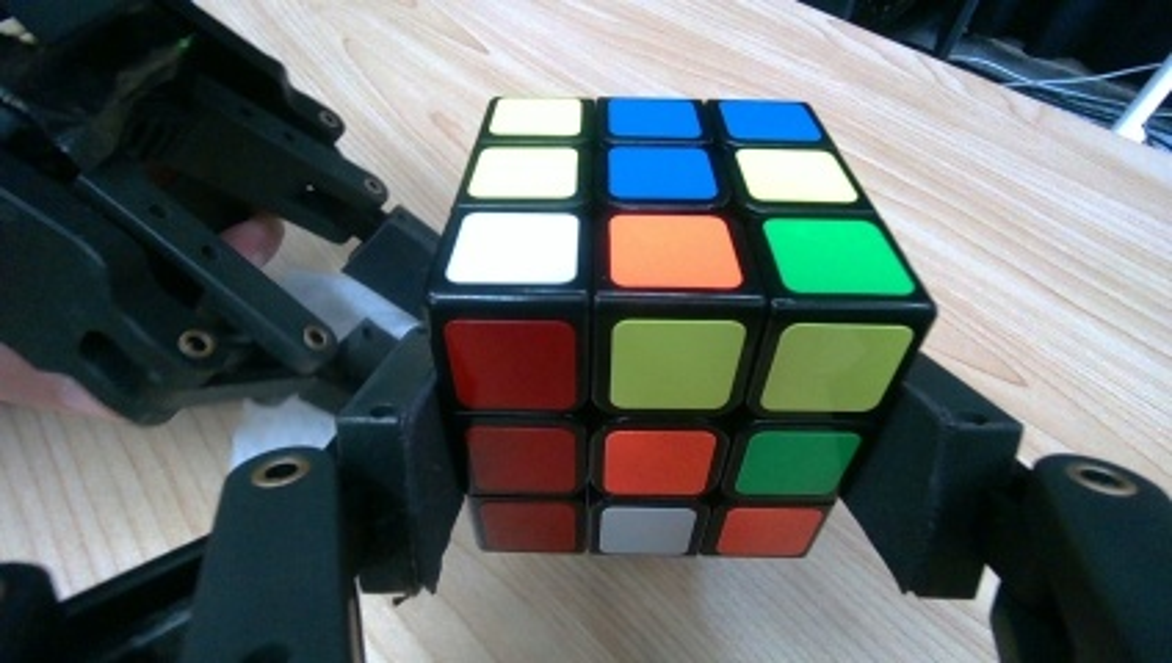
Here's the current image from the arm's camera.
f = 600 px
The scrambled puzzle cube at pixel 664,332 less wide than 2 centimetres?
no
